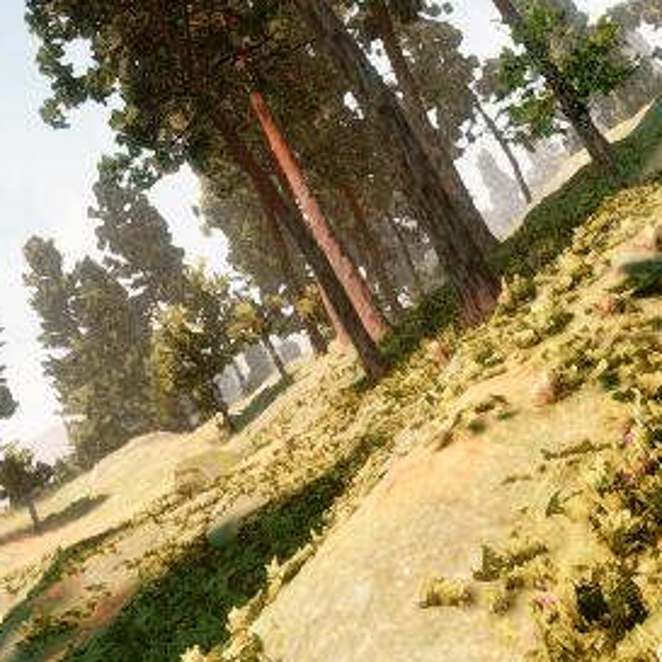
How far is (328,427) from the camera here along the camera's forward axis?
73.8 feet

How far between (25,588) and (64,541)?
16.4 feet

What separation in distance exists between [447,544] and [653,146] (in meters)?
26.3

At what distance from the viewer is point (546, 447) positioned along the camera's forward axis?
5.84 m

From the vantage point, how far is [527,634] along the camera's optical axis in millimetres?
4031

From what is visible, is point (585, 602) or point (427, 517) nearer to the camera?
point (585, 602)

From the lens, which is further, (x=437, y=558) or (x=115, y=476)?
(x=115, y=476)

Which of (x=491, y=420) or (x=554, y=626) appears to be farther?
(x=491, y=420)

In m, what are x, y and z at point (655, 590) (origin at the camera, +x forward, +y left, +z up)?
(3.69, -1.58, -1.24)

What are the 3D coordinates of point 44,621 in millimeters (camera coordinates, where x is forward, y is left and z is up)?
(20131, 6894, -7076)

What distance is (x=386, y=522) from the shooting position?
5475 millimetres

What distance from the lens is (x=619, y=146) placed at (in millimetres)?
32240

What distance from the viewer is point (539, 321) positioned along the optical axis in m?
8.02

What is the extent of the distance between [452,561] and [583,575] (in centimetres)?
83

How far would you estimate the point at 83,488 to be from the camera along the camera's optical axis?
53.3 metres

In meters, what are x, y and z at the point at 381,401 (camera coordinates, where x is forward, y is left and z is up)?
(20.19, -1.40, -1.79)

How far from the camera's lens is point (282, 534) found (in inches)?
666

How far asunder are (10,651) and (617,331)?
1877cm

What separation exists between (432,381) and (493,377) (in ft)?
35.6

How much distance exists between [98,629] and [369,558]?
51.8 ft

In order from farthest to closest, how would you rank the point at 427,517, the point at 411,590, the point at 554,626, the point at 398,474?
the point at 398,474
the point at 427,517
the point at 411,590
the point at 554,626

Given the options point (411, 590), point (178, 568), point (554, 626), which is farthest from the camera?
point (178, 568)

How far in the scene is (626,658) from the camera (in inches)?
140
